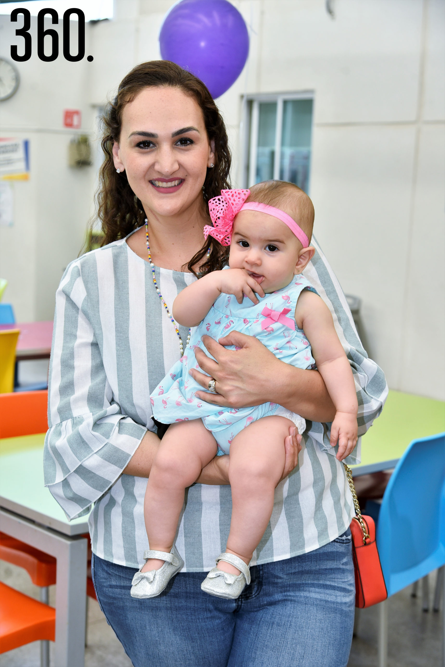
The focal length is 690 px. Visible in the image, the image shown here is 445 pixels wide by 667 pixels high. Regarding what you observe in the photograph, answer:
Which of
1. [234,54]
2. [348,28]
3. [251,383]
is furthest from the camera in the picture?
[348,28]

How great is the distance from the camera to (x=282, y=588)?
132 cm

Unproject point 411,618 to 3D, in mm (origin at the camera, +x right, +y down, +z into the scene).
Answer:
(903, 1362, 3299)

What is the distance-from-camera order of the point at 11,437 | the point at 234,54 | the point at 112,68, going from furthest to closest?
the point at 112,68, the point at 234,54, the point at 11,437

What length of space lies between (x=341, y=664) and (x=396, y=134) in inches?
166

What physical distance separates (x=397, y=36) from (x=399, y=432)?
3.09 m

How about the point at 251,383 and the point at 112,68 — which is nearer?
the point at 251,383

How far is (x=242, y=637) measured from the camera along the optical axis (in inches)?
52.5

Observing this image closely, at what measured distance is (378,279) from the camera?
513 centimetres

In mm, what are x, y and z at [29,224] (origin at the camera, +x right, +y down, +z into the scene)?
(-2109, -1188, 7551)

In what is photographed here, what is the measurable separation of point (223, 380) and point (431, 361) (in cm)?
377

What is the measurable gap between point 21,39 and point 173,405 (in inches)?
277

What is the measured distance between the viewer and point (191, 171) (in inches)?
54.7

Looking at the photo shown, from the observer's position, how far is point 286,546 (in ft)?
4.36

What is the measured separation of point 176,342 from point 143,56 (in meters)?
5.92

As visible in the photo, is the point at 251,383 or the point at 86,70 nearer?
the point at 251,383

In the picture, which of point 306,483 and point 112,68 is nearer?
point 306,483

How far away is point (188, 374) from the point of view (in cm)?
138

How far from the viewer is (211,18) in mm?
4039

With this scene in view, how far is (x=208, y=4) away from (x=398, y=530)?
3224 millimetres

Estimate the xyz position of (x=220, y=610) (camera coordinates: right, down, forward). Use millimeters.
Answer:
(-5, 537, 1337)

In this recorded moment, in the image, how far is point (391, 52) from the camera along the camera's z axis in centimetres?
485

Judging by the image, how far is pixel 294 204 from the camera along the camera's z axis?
1.34 meters
